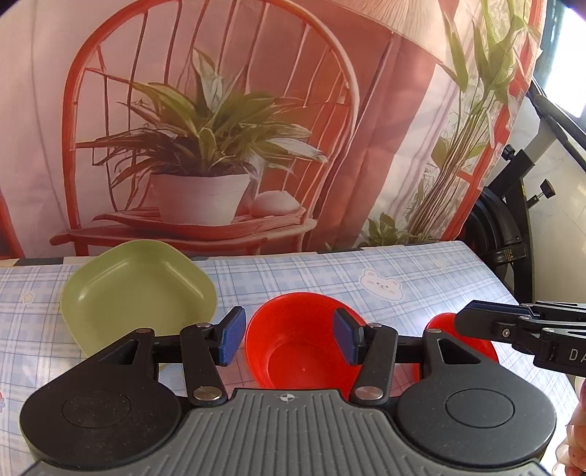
Input: what is distance of point x=265, y=59 to the camera
Use centimeters.
Output: 26.9 centimetres
Input: Tell which is farther away: point x=81, y=337 or point x=215, y=82.
Output: Point x=215, y=82
Input: Where along the depth axis is point x=226, y=244, counting from the camera? Use centimeters.
Output: 44.4 centimetres
Input: What's the depth of point x=425, y=204 in this frame? Use centimeters.
Output: 57.4 centimetres
Input: Could you tell me how far apart point x=215, y=82 and point x=425, y=204 really are? Use centimeters.
Output: 51.5 centimetres
Input: What's the range from the camera to point x=153, y=248? Use centimeters.
Output: 28.1 centimetres
